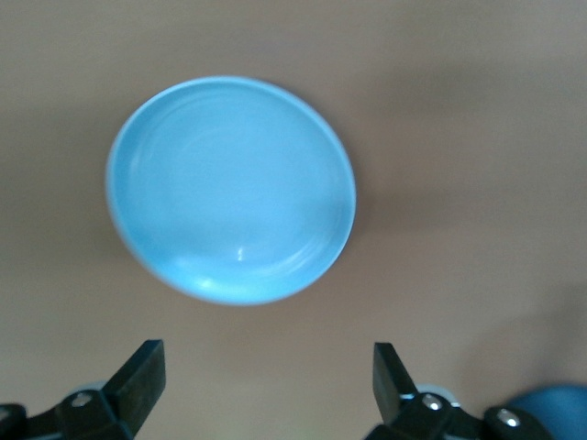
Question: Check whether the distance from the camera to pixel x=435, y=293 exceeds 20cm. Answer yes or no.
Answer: yes

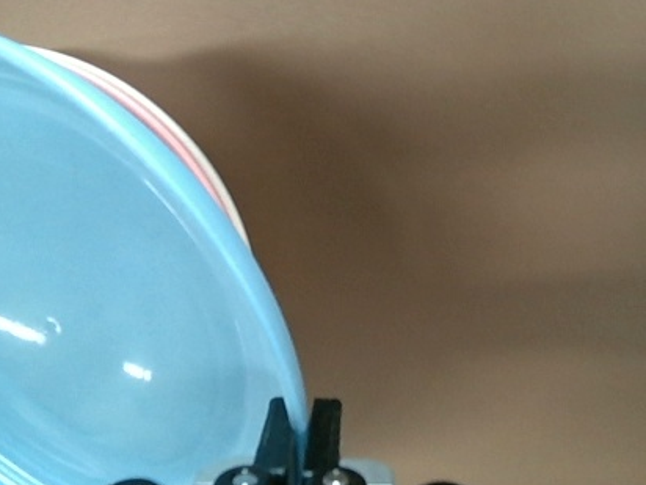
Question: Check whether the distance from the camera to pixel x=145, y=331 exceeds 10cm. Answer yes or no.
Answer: yes

